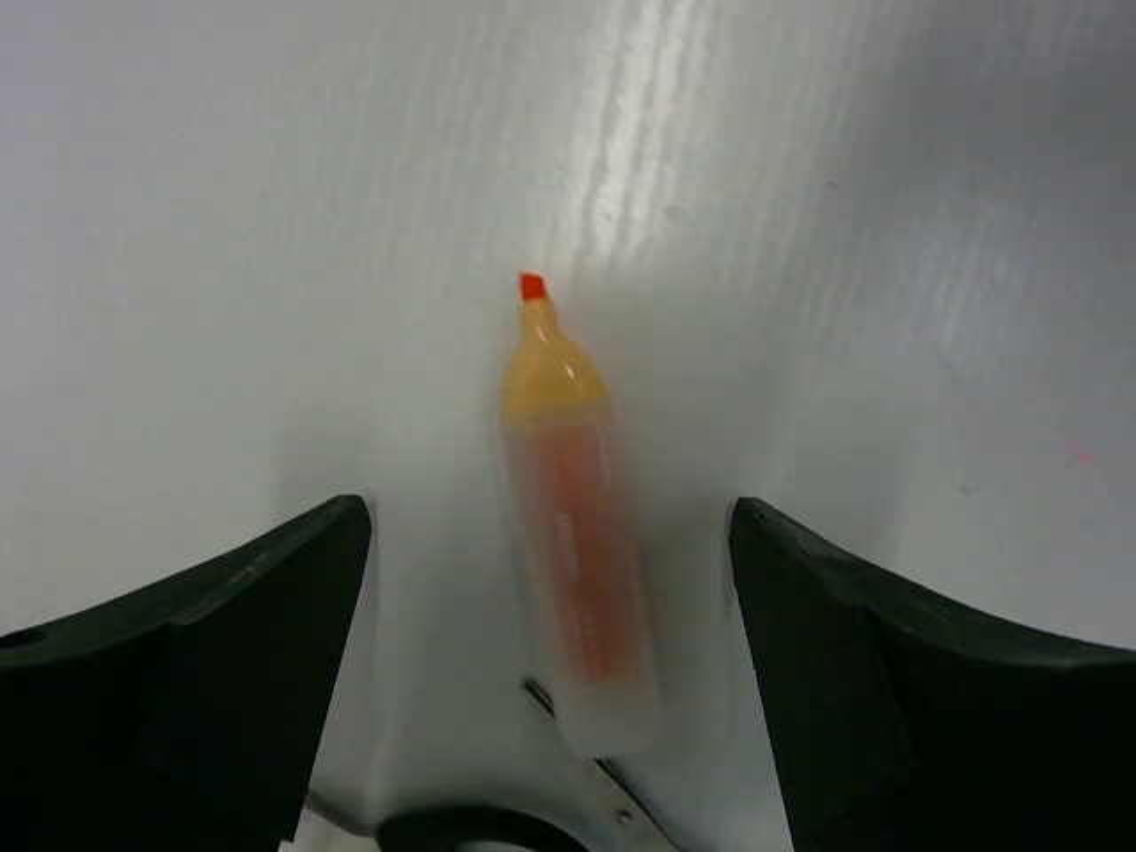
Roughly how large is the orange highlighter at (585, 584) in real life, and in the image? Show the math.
Real size ≈ 10.9 cm
Endpoints: (532, 274), (614, 753)
Size in pixels = √((614 − 532)² + (753 − 274)²) = 486 px
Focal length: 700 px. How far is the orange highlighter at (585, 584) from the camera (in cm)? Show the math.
Distance from the camera = focal length × real size / size in pixels = 700 × 10.9 / 486 = 15.7 cm
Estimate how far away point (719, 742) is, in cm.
15.9
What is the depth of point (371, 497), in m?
0.15
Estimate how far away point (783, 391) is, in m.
0.15
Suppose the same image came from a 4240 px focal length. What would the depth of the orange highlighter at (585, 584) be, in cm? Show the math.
Distance from the camera = focal length × real size / size in pixels = 4240 × 10.9 / 486 = 95.1 cm
